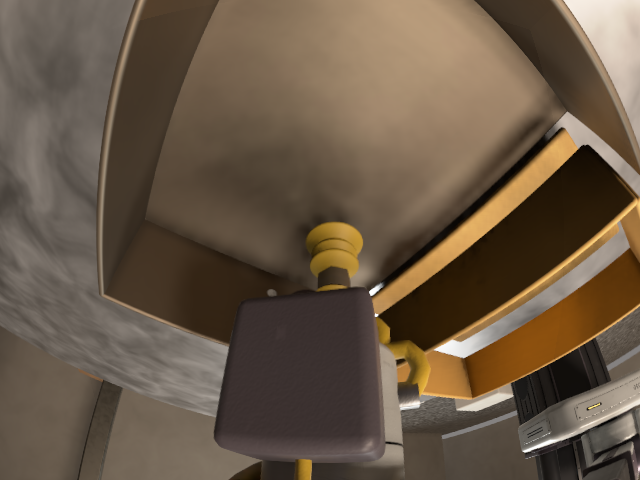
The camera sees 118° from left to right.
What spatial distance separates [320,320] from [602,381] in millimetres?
1136

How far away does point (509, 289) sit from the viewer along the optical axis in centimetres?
9.9

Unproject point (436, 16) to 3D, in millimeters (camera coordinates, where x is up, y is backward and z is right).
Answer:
(75, -80, 39)

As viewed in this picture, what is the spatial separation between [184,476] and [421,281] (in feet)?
13.119

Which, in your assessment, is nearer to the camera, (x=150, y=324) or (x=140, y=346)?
(x=150, y=324)

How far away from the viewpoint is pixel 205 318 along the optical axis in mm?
137

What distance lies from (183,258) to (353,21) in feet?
0.433

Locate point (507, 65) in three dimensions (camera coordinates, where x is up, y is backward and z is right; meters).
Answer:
(0.065, -0.089, 0.070)

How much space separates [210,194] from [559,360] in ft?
3.548

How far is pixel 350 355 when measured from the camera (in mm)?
55

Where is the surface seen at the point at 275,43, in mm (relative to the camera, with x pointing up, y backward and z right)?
(67, -91, -15)

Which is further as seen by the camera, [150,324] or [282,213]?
[150,324]

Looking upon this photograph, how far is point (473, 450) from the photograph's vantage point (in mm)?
4900

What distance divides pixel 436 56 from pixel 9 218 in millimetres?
293

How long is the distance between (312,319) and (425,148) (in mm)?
89

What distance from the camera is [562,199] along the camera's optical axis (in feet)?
0.292

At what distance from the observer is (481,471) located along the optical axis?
445.5cm

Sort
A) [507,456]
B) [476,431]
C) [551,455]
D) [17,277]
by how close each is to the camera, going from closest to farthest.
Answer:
[17,277], [551,455], [507,456], [476,431]

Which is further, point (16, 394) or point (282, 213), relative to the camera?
point (16, 394)

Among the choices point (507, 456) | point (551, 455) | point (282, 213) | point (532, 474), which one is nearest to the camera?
point (282, 213)

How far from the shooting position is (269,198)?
5.46 inches

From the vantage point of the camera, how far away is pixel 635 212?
0.068m

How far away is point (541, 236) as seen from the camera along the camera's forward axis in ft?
0.306
